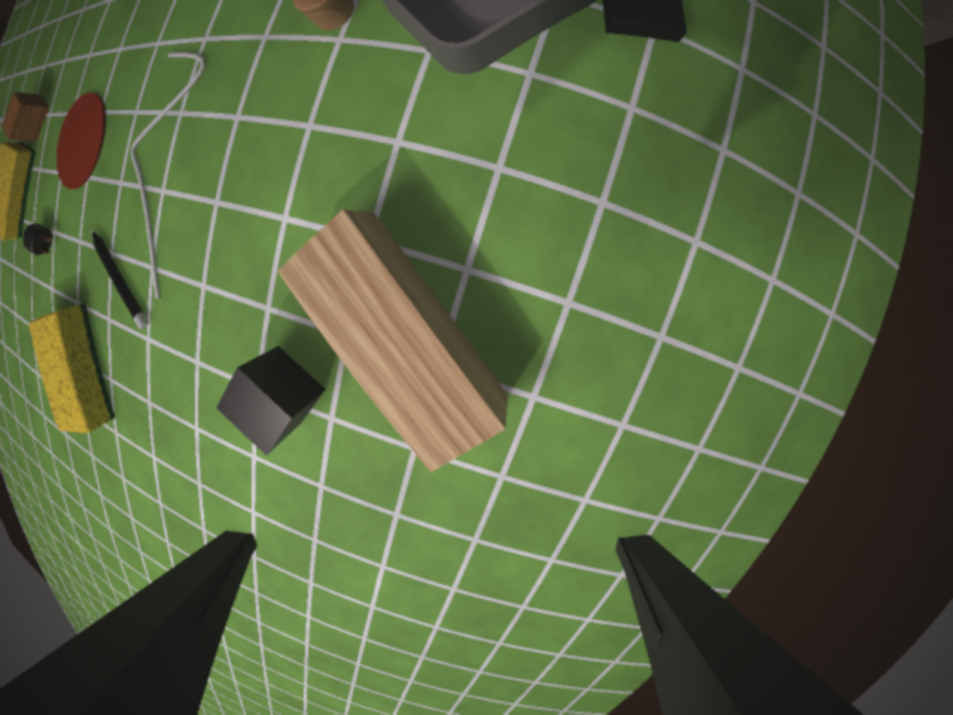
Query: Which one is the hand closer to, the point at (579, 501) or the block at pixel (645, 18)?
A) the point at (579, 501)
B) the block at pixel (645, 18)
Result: A
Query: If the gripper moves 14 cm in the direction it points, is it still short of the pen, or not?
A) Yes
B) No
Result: A
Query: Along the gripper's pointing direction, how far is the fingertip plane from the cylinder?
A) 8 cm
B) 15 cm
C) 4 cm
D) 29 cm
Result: B
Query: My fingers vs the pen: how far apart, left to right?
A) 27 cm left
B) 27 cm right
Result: A
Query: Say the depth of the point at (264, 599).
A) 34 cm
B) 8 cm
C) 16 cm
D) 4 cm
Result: A
